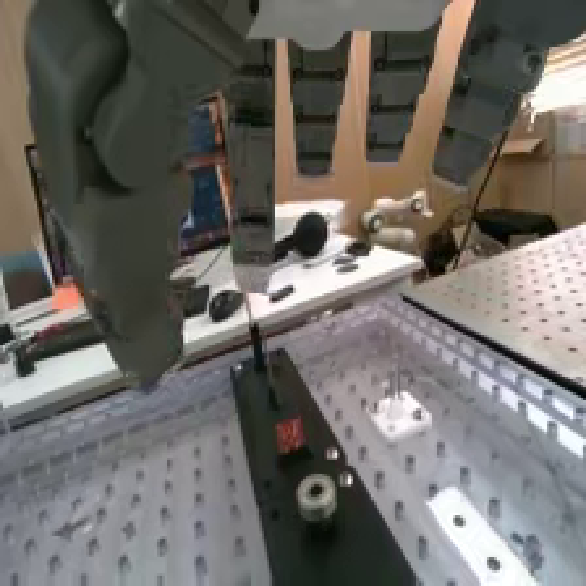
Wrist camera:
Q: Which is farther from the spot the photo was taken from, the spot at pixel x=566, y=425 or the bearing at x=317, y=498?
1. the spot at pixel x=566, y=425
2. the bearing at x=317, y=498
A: 1
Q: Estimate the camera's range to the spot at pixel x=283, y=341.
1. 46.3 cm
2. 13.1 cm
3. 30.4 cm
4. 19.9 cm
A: 1
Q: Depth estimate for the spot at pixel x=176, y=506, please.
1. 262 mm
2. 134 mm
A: 1
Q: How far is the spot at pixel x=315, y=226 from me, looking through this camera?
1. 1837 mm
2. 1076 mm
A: 2
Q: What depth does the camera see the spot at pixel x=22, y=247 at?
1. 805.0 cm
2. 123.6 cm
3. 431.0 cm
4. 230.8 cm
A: 4
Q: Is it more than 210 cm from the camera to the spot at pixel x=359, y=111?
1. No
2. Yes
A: 2
